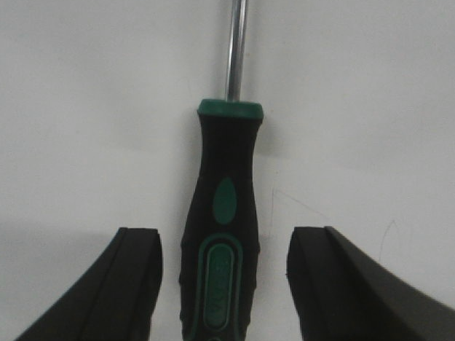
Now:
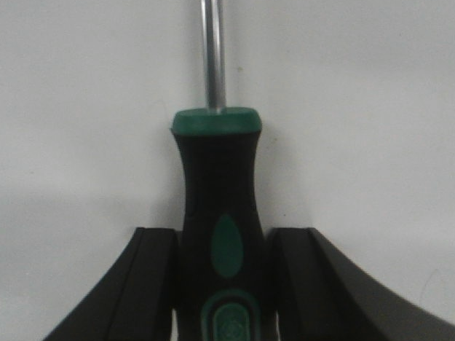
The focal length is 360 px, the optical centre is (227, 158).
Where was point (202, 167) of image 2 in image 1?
[210, 138]
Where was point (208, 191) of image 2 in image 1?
[213, 156]
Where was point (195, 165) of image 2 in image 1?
[205, 137]
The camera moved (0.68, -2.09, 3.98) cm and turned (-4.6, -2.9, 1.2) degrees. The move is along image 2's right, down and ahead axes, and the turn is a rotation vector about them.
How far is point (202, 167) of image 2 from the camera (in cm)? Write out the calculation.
Match in image 1: (210, 138)
Lens distortion: small
With the camera's turn undone = (210, 138) rotated by (4.6, 2.9, -1.2) degrees = (227, 109)
Disparity in y = 109 - 167 = -58 px
Pixels from centre = 109 - 158 = -49 px
Depth = (focal length · move down - pixels from centre · move ahead) / disparity = (360 · (-2.09) - (-49) · 3.98) / (-58) = (-752.4 - (-195.02)) / (-58) = -557.38 / (-58) = 9.6 cm
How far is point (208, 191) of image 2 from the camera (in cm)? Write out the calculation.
Match in image 1: (213, 156)
Lens distortion: small
With the camera's turn undone = (213, 156) rotated by (4.6, 2.9, -1.2) degrees = (231, 127)
Disparity in y = 127 - 191 = -64 px
Pixels from centre = 127 - 158 = -31 px
Depth = (focal length · move down - pixels from centre · move ahead) / disparity = (360 · (-2.09) - (-31) · 3.98) / (-64) = (-752.4 - (-123.38)) / (-64) = -629.02 / (-64) = 9.8 cm
